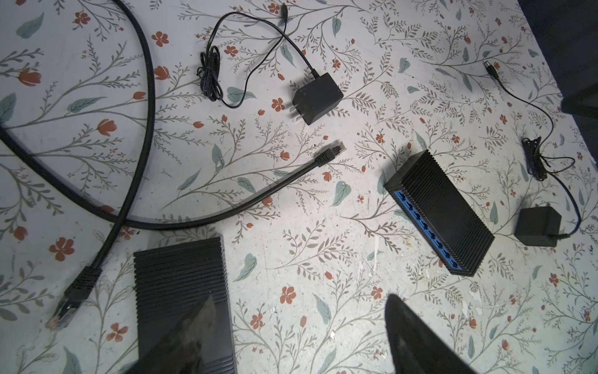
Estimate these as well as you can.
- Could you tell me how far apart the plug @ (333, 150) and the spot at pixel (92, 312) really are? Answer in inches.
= 10.4
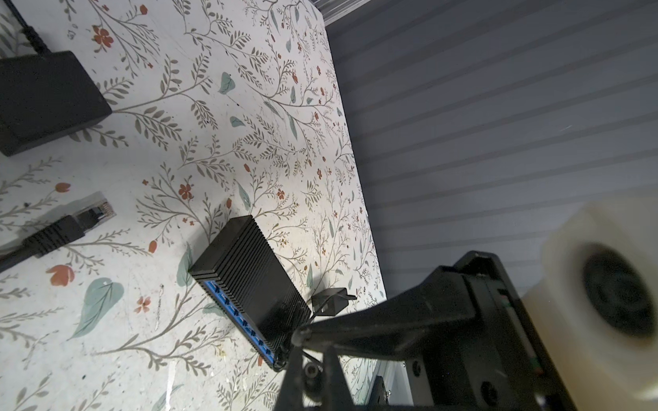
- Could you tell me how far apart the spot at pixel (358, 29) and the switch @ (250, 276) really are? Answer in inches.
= 24.1
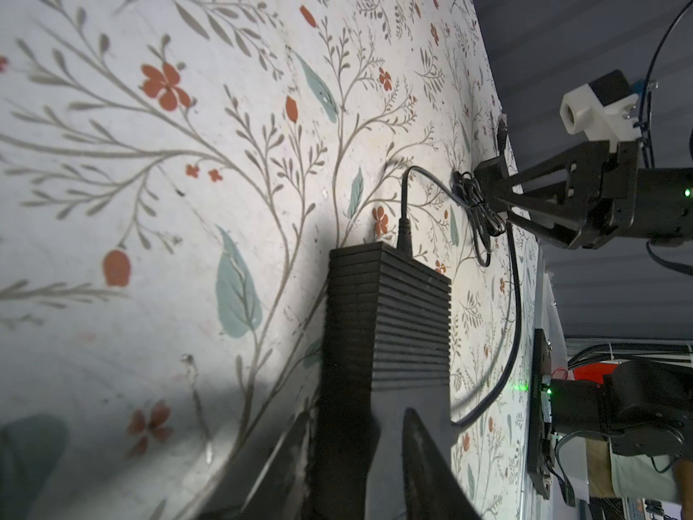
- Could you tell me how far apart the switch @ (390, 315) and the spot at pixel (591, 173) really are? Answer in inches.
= 9.4
